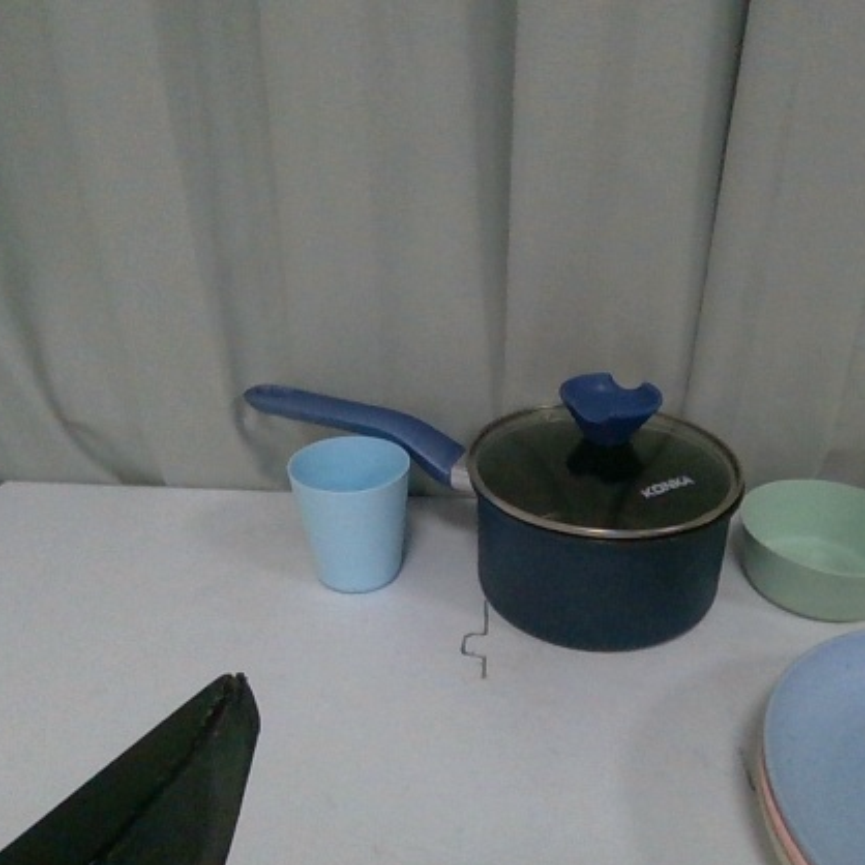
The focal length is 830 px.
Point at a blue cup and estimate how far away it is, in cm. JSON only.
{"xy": [342, 470], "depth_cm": 55.6}
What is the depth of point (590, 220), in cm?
50.6
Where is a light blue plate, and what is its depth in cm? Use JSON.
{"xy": [847, 708], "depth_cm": 43.8}
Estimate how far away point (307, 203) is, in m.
0.508
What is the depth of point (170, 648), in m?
0.504
